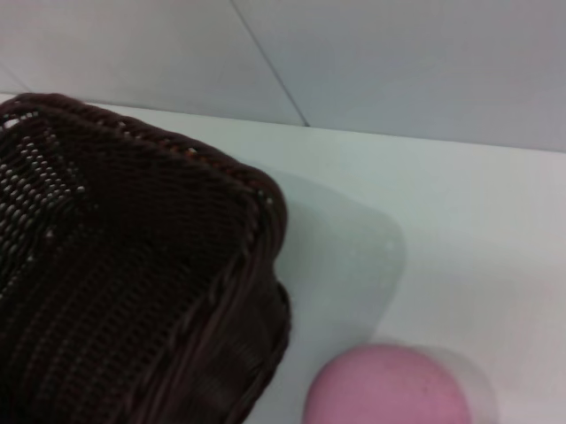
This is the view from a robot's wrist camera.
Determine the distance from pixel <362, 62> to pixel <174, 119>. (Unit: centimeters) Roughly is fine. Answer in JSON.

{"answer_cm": 29}

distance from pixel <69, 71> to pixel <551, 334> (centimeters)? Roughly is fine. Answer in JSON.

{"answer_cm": 52}

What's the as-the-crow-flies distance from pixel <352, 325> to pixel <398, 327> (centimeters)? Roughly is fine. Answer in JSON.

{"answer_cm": 3}

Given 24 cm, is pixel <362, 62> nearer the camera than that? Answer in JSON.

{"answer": false}

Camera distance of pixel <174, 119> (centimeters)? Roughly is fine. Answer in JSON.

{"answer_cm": 61}

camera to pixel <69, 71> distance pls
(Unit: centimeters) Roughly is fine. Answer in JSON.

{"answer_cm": 58}

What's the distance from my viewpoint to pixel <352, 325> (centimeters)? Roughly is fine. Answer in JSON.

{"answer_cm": 41}

